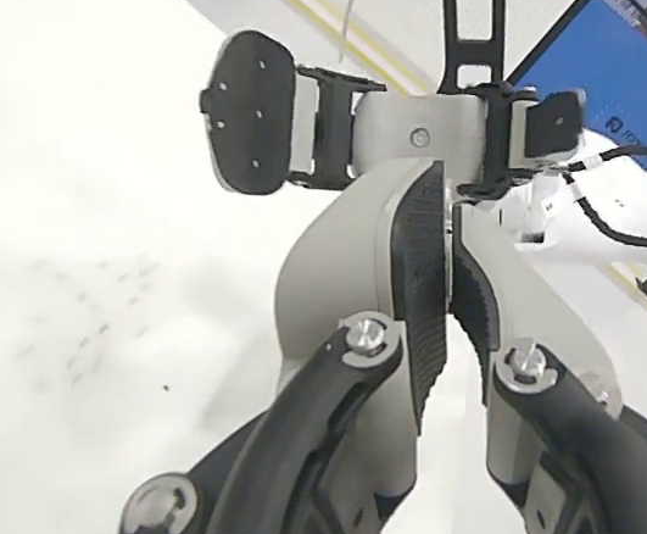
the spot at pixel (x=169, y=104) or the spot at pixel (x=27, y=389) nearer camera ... the spot at pixel (x=27, y=389)
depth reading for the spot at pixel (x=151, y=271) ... 17 inches
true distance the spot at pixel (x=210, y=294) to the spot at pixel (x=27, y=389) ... 6 inches
